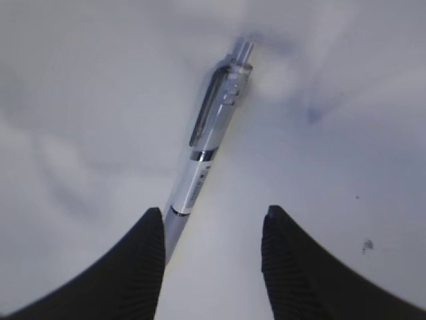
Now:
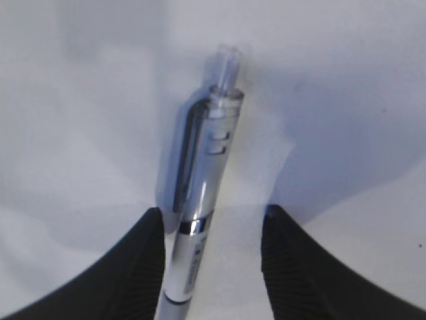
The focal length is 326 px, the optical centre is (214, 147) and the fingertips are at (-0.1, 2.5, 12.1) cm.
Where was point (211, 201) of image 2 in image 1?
[218, 139]
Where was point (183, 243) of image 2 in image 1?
[192, 167]
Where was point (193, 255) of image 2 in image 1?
[198, 177]
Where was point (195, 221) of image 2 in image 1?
[204, 151]
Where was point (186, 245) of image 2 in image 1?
[194, 168]
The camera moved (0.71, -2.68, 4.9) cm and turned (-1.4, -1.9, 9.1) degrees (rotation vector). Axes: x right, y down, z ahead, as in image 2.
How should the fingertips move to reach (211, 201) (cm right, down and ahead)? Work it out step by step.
In image 1: (218, 139)
Lens distortion: small
Without the rotation = (218, 139) rotated by (1.4, 1.9, -9.1) degrees = (227, 130)
Disparity in y = 130 - 201 = -71 px
Pixels from centre = 130 - 147 = -17 px
Depth = (focal length * move down - pixels from centre * move ahead) / disparity = (326 * (-2.68) - (-17) * 4.9) / (-71) = (-873.68 - (-83.3)) / (-71) = -790.38 / (-71) = 11.1 cm
Right of the camera = (x - centre x) * depth / focal length = (211 - 214) * 11.1 / 326 = -0.1 cm
Down from the camera = (y - centre y) * depth / focal length = (201 - 147) * 11.1 / 326 = 1.8 cm
Offset = (right, down, depth) - fingertips = (-0.1, 1.8, 11.1) - (-0.1, 2.5, 12.1) = (0.0, -0.7, -1.0) cm
Between the fingers? maybe
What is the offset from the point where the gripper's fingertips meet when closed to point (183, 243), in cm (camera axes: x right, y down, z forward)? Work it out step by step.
In image 1: (192, 167)
Lens distortion: small
Without the rotation = (192, 167) rotated by (1.4, 1.9, -9.1) degrees = (206, 161)
Disparity in y = 161 - 243 = -82 px
Pixels from centre = 161 - 147 = 14 px
Depth = (focal length * move down - pixels from centre * move ahead) / disparity = (326 * (-2.68) - 14 * 4.9) / (-82) = (-873.68 - 68.6) / (-82) = -942.28 / (-82) = 11.5 cm
Right of the camera = (x - centre x) * depth / focal length = (183 - 214) * 11.5 / 326 = -1.1 cm
Down from the camera = (y - centre y) * depth / focal length = (243 - 147) * 11.5 / 326 = 3.4 cm
Offset = (right, down, depth) - fingertips = (-1.1, 3.4, 11.5) - (-0.1, 2.5, 12.1) = (-1.0, 0.9, -0.6) cm
Between the fingers? yes
